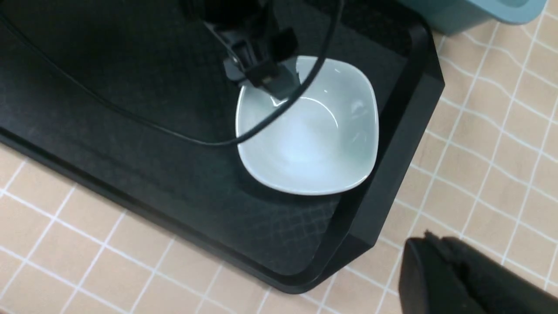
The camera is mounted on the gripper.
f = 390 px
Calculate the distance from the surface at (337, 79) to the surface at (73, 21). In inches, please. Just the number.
10.0
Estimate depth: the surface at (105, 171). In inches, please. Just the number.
14.0
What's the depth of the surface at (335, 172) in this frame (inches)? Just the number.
14.4
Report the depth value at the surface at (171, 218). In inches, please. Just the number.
14.1
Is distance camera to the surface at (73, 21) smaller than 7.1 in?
no
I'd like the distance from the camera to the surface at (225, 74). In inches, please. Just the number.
15.3
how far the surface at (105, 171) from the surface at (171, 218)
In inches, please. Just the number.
2.9
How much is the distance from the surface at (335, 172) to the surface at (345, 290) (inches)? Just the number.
4.4
